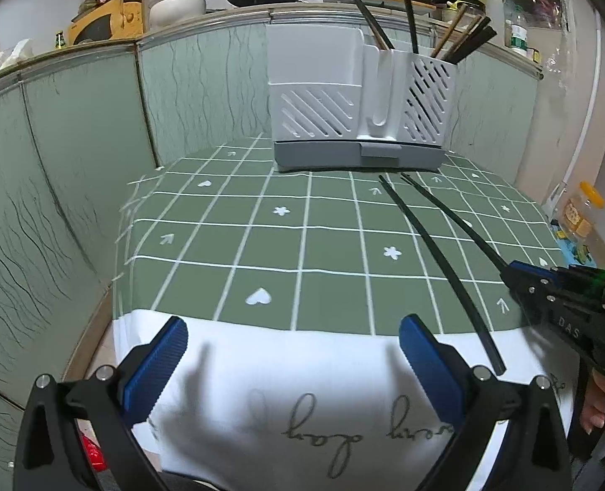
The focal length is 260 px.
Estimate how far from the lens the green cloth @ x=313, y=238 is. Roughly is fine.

21cm

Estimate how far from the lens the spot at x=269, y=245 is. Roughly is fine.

21cm

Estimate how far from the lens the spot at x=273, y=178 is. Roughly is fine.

29cm

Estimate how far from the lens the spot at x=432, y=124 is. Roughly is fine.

29cm

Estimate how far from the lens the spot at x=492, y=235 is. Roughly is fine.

22cm

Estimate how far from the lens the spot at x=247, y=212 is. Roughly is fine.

24cm

